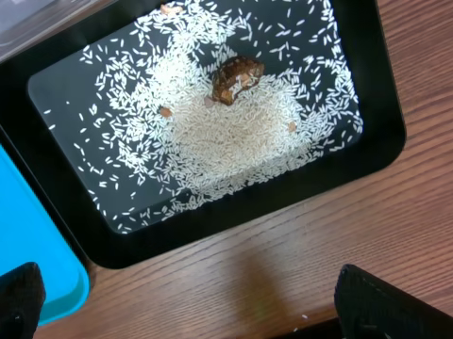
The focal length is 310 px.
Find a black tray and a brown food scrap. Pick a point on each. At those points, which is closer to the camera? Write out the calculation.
Black tray: at (116, 250), depth ≈ 28.9 cm
Brown food scrap: at (242, 69), depth ≈ 22.5 cm
Depths: 22.5 < 28.9
Answer: brown food scrap
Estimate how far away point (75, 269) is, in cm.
31.6
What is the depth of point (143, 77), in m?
0.25
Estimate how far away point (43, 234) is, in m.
0.30
